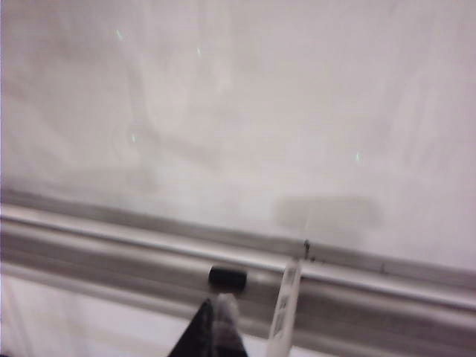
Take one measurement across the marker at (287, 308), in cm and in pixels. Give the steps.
Actual size ≈ 1.5 cm
Opposite edges: (275, 307), (295, 310)
Apparent size = sqrt((295 - 275)^2 + (310 - 307)^2) = 20 px
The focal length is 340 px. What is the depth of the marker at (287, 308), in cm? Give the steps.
Depth = focal length * actual size / apparent size = 340 * 1.5 / 20 = 25.5 cm
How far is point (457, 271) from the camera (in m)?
0.270
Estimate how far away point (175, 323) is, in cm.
30.1
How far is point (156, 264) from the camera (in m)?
0.330
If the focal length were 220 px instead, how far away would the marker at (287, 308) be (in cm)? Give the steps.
Depth = focal length * actual size / apparent size = 220 * 1.5 / 20 = 16.5 cm
